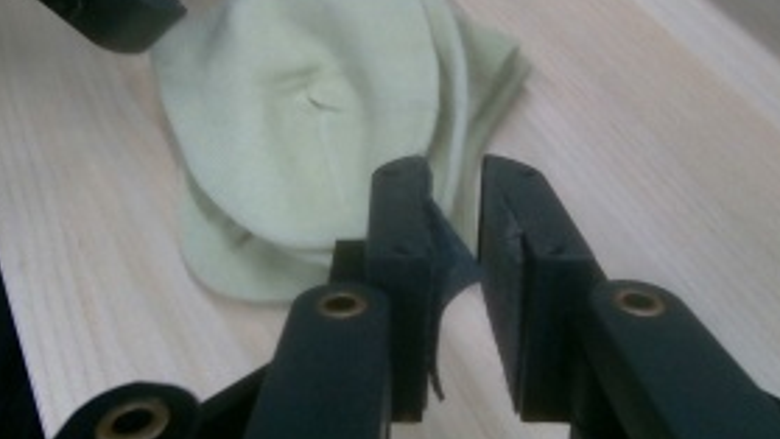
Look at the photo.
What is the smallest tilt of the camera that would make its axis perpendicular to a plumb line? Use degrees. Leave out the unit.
66
